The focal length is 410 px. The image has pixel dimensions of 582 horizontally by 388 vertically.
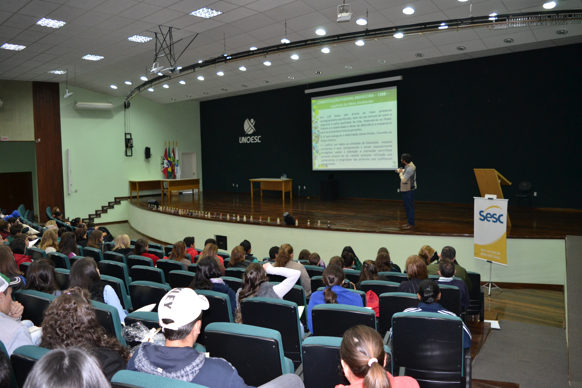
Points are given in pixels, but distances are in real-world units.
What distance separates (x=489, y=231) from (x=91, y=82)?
40.1 ft

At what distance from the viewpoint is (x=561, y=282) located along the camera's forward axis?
21.1 ft

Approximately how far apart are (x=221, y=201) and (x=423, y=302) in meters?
11.4

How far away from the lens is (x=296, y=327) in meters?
2.68

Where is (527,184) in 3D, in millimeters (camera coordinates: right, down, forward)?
(5722, -237, 9875)

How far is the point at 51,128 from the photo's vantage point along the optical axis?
13109 millimetres

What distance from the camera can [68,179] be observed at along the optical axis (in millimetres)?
13594

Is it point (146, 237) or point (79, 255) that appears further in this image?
point (146, 237)

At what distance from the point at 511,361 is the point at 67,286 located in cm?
398

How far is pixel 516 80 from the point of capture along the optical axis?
10.1m

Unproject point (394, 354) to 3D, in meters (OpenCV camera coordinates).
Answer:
(0.64, 1.00, 2.53)

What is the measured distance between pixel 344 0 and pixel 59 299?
20.3ft

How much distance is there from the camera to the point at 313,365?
6.41 ft

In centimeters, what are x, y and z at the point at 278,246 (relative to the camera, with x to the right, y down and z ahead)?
(-23, 94, 728)

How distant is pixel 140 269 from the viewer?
4.25 m

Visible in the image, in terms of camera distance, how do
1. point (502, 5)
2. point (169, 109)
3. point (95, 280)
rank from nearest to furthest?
point (95, 280), point (502, 5), point (169, 109)

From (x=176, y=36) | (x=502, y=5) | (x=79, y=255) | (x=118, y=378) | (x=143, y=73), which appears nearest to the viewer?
(x=118, y=378)

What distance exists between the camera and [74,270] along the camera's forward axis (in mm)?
3135

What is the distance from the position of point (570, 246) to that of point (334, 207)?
6.69m

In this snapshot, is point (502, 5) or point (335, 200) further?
point (335, 200)

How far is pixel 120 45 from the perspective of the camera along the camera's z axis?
8688 mm

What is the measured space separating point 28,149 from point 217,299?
15748 millimetres

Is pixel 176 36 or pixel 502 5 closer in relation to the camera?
pixel 502 5
